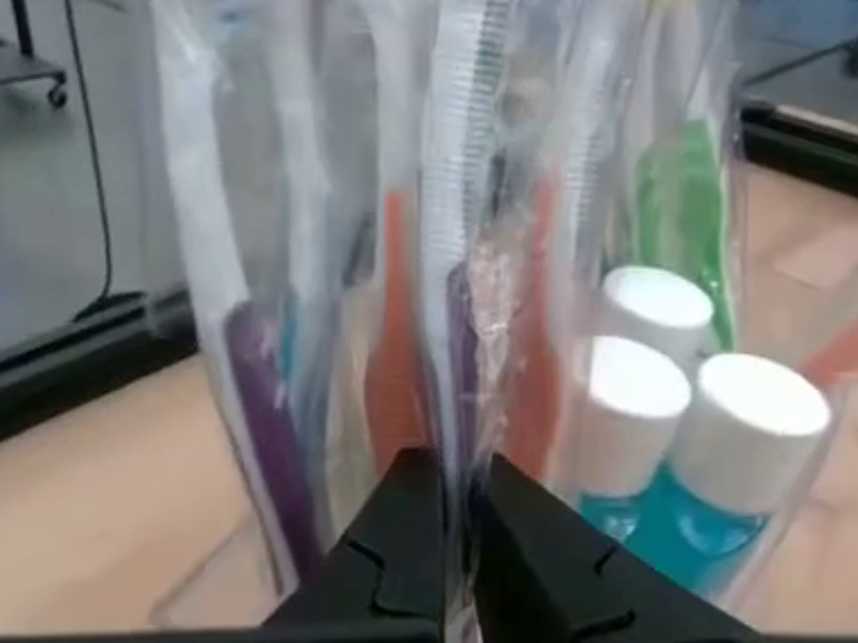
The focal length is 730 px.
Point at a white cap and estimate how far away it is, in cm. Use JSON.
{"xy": [757, 420], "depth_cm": 11.8}
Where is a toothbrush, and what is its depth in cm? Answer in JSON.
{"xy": [235, 337], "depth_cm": 9.1}
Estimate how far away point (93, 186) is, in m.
2.253
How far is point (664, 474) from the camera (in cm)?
12.9
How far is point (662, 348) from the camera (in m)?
0.136
